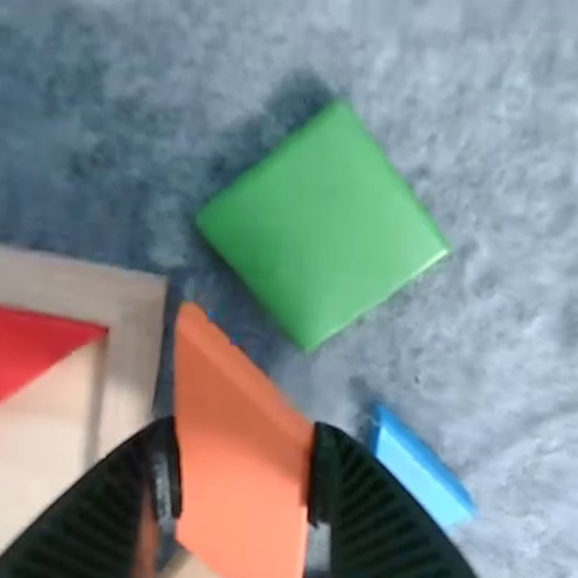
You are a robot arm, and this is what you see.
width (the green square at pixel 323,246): 0.035 meters.
